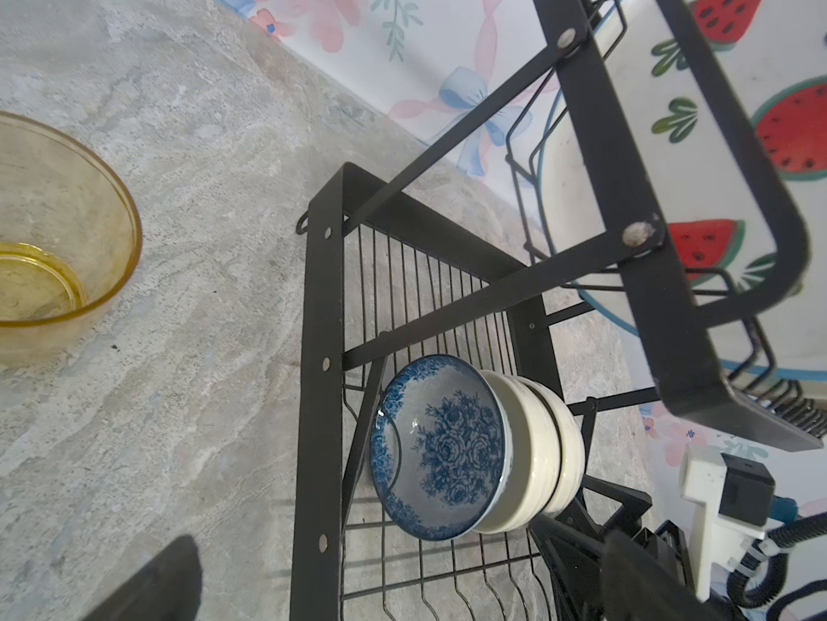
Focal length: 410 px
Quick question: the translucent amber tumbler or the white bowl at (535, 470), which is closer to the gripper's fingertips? the white bowl
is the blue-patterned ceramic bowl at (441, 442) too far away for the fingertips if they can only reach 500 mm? no
